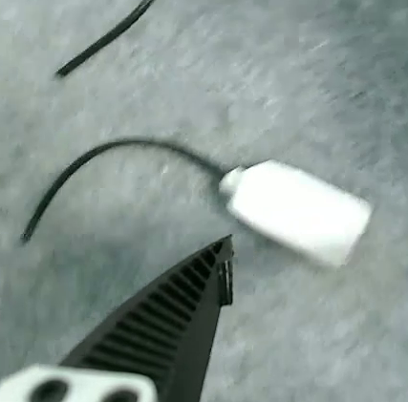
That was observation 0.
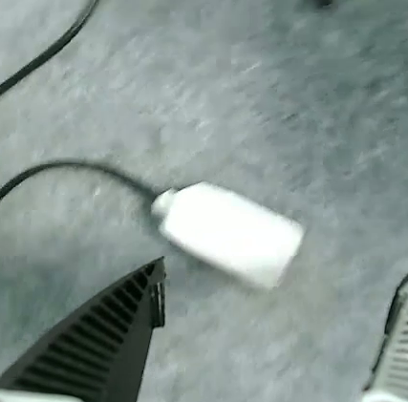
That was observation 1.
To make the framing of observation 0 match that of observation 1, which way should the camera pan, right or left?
right

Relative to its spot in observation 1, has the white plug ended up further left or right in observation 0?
right

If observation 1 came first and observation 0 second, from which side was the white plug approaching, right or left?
left

